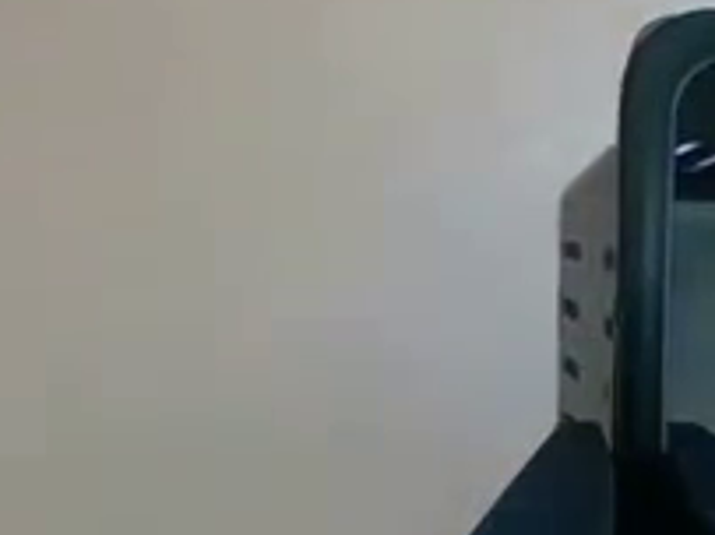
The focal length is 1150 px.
Input: Estimate depth: the spot at pixel (540, 174). Roughly is fine.
Output: 250 millimeters
Input: Along the viewing direction, how far away is the spot at pixel (399, 54)? Roughly is fine.
Output: 258 millimeters
Input: Distance between the spot at pixel (100, 61) and the spot at pixel (304, 86) please
Roughly is fine.
Output: 41 millimeters
Input: How far away does the spot at pixel (100, 61) sit from the point where this was shot? Roughly is fine.
Output: 247 millimeters
